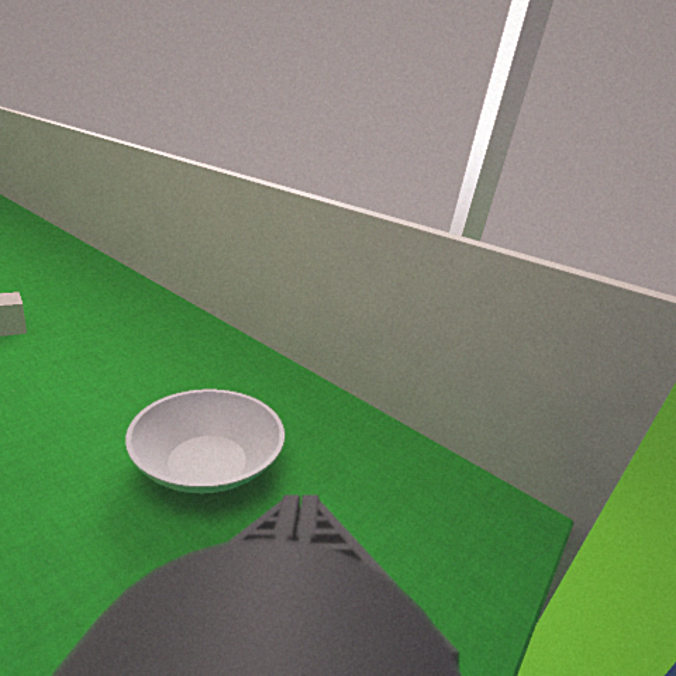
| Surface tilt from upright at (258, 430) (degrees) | 43° |
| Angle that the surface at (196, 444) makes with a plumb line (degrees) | 88° |
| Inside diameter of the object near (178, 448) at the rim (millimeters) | 90 millimetres |
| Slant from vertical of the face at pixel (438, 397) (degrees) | 0° |
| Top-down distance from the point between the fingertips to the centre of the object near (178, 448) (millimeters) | 127 millimetres |
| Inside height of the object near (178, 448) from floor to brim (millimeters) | 24 millimetres |
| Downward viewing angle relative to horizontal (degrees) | 24° |
